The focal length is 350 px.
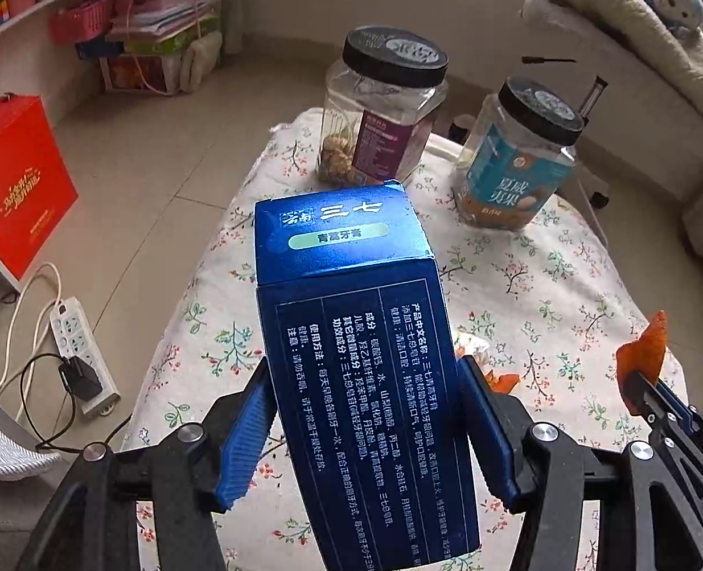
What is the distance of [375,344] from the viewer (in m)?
0.102

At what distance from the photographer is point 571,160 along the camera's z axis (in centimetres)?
29.1

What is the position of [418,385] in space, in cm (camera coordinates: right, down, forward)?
(2.0, 3.0, 10.1)

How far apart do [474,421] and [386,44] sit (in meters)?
0.291

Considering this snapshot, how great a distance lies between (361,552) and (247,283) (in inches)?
9.42

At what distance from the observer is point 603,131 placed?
0.991m

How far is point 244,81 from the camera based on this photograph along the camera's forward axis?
37.38 inches

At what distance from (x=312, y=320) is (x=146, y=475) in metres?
0.064

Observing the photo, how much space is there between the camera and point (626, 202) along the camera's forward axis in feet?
3.313

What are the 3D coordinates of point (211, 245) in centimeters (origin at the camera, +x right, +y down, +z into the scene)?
(-13.6, -3.8, 32.1)

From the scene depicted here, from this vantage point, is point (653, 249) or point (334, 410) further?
point (653, 249)

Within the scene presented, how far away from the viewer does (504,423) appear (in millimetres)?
79

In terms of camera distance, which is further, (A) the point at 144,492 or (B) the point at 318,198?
(B) the point at 318,198

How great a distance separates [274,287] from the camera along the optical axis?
4.05 inches

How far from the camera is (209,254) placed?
0.314 meters

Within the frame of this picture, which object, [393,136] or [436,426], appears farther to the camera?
[393,136]

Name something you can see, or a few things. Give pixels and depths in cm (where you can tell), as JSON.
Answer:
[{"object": "power strip", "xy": [82, 350], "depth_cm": 44.2}, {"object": "flowered tablecloth", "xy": [546, 288], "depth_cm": 34.9}, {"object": "blue toothpaste box", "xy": [357, 356], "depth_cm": 10.1}, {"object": "red box", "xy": [16, 184]}]

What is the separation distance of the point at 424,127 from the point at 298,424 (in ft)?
0.972
